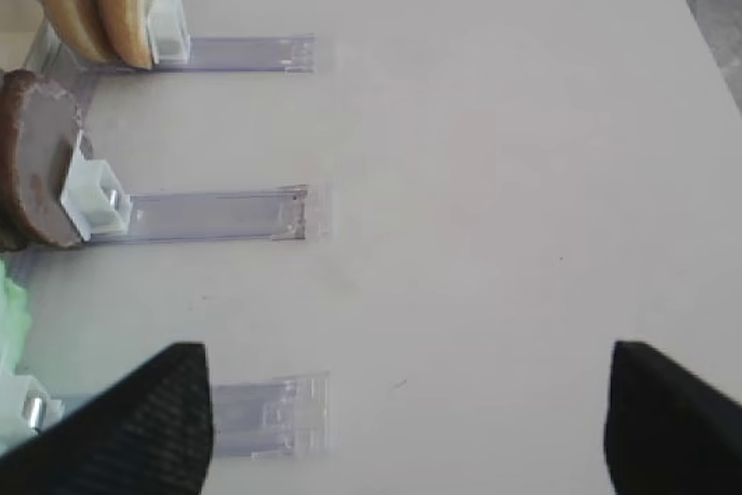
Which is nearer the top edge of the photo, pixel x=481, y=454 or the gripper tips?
the gripper tips
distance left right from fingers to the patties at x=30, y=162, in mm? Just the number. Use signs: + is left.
155
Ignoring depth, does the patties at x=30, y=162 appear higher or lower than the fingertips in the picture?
higher
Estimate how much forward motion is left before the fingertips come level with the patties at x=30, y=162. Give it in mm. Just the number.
172
